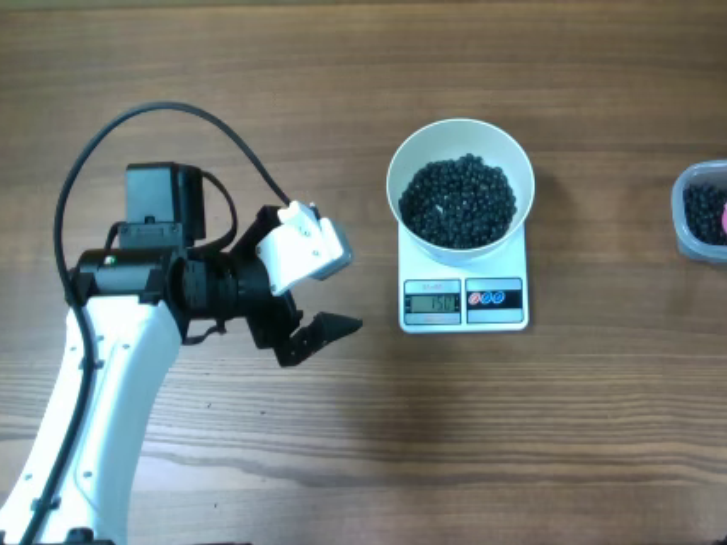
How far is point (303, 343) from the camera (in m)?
0.69
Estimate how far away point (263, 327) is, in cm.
70.2
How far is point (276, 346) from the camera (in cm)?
72.3
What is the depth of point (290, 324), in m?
0.68
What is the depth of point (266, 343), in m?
0.70
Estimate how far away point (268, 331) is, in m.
0.70
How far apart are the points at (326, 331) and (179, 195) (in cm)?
16.7
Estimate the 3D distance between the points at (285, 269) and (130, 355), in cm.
22.0
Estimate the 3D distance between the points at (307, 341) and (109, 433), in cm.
25.0
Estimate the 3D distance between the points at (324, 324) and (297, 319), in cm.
2.4
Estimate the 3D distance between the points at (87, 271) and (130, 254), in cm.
3.0
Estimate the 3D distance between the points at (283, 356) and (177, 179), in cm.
18.8
